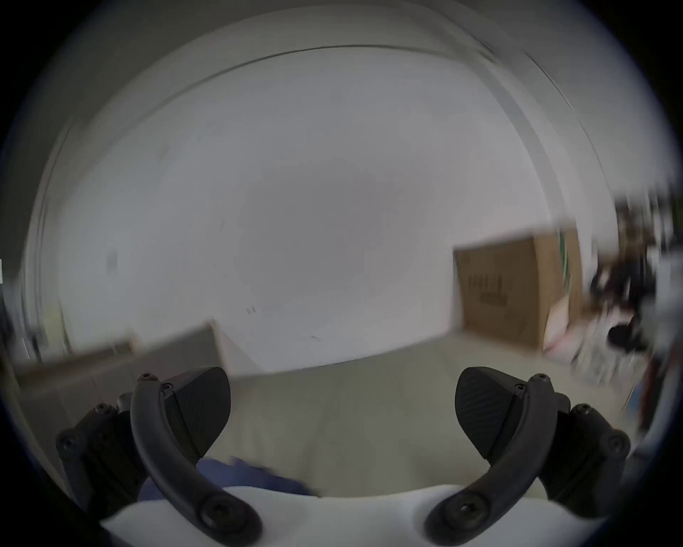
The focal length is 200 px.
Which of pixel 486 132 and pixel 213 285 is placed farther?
pixel 486 132

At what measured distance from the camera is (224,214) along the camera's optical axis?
104.3cm

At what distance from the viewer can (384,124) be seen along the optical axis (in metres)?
1.123

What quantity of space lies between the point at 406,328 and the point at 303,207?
93.5 cm

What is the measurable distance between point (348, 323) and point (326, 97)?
154.4cm

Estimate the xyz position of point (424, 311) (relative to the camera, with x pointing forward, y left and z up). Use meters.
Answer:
(1.176, -0.510, -0.229)

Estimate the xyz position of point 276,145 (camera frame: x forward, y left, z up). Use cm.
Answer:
(106.3, 40.6, 80.5)

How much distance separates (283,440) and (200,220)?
4.008ft

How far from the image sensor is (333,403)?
66.6cm

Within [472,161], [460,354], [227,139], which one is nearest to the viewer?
[460,354]

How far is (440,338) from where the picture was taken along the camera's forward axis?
44.90 inches

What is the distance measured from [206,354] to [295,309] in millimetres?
602

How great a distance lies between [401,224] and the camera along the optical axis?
1152mm

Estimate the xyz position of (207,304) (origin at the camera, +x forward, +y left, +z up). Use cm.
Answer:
(103.5, 80.4, -17.9)

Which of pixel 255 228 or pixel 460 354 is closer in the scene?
pixel 460 354

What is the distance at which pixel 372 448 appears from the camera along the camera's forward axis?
1.373 feet

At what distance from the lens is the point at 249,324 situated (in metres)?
1.066

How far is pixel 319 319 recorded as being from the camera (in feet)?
3.639

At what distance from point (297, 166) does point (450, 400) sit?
53.83 inches

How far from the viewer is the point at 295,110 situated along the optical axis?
41.88 inches

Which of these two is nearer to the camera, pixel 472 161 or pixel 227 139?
pixel 227 139

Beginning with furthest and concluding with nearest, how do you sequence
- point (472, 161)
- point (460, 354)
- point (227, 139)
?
point (472, 161) > point (227, 139) > point (460, 354)

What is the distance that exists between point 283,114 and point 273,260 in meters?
1.004
